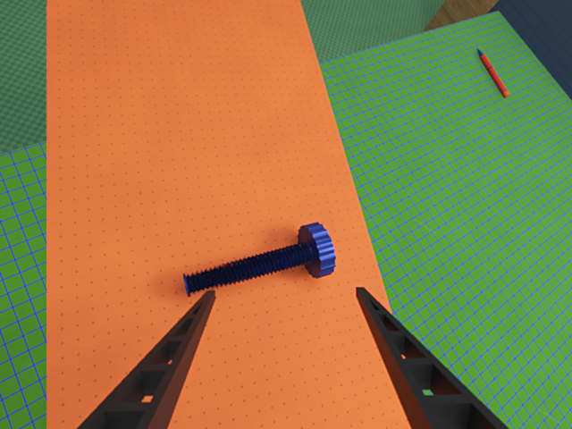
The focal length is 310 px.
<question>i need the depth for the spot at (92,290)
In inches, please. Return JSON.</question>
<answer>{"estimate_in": 9.7}</answer>
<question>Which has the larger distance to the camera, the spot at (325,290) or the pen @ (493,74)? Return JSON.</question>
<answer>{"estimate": "pen @ (493,74)"}</answer>
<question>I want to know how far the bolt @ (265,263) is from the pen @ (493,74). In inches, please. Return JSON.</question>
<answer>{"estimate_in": 17.2}</answer>
